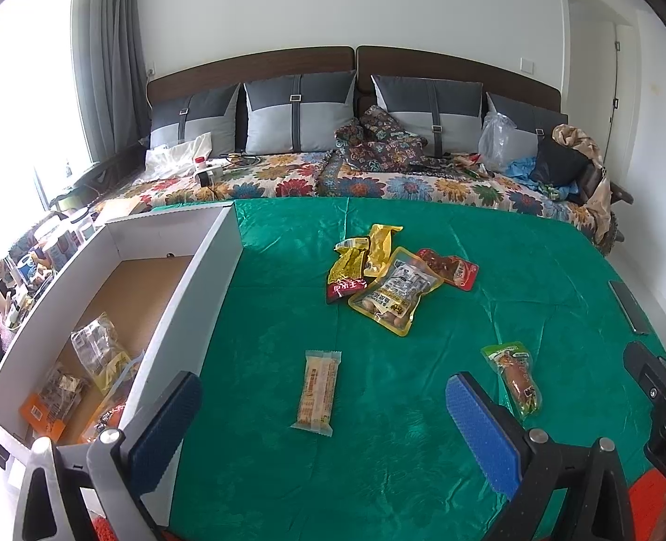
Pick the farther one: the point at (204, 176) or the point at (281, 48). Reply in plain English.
The point at (281, 48) is deeper.
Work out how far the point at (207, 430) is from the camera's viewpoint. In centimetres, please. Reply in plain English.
Maybe 26.2 centimetres.
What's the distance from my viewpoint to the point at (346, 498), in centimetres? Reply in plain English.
Its depth is about 21.0 centimetres.
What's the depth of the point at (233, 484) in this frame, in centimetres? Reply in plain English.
The camera is 21.6 centimetres from the point at (233, 484).
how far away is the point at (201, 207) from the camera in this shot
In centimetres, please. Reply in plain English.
Roughly 47.2 centimetres.
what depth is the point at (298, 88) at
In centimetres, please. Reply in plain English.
I'd say 120.1 centimetres.
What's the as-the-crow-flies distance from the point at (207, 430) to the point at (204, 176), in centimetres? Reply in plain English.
It's about 102.5 centimetres.
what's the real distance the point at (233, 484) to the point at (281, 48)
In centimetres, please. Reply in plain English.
Looks like 176.0 centimetres.
